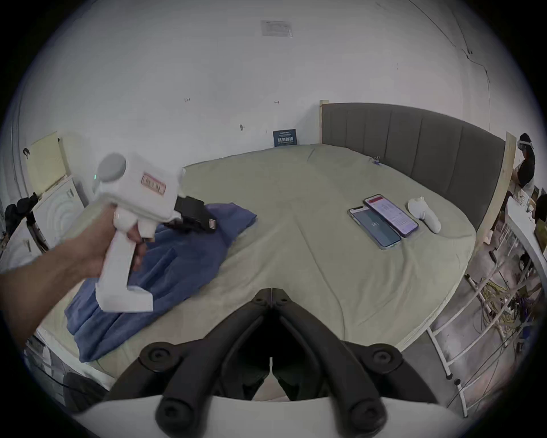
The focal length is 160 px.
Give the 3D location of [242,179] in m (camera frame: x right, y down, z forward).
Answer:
(-0.119, -0.153, 0.607)

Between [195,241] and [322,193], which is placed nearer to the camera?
[195,241]

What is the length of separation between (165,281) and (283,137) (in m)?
1.157

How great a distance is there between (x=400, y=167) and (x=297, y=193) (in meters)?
0.452

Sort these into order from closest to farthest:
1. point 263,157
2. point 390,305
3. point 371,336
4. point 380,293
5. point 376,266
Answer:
point 371,336 → point 390,305 → point 380,293 → point 376,266 → point 263,157

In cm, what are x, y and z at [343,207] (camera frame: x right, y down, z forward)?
(18.2, -3.0, 39.9)

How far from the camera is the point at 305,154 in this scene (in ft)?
2.665

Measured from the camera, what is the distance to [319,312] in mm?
207

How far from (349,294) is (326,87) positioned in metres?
1.370

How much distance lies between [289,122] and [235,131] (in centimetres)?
40.2

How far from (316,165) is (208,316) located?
0.645m

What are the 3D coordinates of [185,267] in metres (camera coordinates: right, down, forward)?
(-0.166, 0.091, 0.268)

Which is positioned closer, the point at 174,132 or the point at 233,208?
the point at 233,208

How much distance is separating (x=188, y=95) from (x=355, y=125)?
1045 mm

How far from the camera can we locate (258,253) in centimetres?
30.7

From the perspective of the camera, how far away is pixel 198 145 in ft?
3.205

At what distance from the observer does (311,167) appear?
2.093 feet

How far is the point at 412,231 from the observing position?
30.0 cm

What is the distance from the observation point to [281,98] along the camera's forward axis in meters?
0.938

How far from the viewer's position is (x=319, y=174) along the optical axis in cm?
57.5

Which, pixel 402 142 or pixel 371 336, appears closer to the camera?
pixel 371 336

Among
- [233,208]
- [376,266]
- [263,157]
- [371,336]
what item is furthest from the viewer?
[263,157]

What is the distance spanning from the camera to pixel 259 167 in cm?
71.3
